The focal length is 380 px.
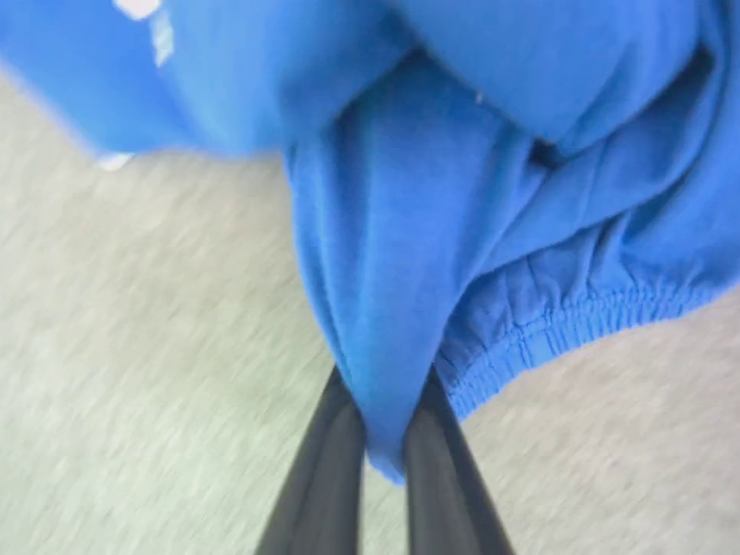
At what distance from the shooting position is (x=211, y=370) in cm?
13.5

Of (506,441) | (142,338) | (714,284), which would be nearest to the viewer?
(714,284)

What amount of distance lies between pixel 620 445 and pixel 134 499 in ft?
0.562

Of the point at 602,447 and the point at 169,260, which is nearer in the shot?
the point at 602,447

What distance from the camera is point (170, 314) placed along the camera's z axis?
13.7cm

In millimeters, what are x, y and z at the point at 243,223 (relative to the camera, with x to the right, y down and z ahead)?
(-42, -18, 130)

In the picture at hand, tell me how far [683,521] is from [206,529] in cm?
16.4

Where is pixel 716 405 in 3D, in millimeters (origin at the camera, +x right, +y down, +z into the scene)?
(111, 41, 111)

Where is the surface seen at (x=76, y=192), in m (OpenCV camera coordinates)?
(-0.109, -0.032, 0.144)

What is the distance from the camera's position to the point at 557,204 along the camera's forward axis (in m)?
0.094

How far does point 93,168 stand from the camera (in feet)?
0.465

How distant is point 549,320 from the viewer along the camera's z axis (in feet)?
0.339

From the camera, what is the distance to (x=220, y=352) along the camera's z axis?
0.439 ft

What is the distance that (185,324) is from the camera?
13.6 cm

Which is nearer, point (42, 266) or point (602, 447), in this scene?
point (602, 447)

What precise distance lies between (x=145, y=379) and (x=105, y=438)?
0.030 m

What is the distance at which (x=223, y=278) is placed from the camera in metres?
0.132

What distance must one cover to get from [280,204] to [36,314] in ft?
0.355

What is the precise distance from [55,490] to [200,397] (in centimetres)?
7.8

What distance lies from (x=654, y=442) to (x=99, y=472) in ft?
0.644

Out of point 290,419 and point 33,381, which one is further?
point 33,381

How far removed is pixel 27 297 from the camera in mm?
151

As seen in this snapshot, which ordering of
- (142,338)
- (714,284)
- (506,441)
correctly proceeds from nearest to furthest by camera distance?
(714,284) → (506,441) → (142,338)
